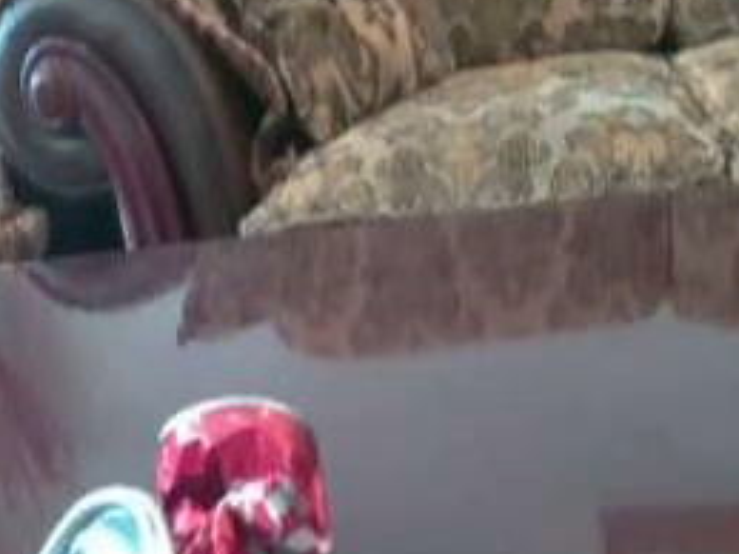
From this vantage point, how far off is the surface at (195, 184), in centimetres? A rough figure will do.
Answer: 113 centimetres
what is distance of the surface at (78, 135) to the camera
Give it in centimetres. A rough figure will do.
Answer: 114 centimetres
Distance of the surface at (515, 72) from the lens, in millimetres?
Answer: 1388 millimetres
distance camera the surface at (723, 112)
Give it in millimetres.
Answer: 1084 millimetres
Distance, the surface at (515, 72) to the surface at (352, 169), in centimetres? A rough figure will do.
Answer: 39 centimetres
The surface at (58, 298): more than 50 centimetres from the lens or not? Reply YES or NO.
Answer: YES
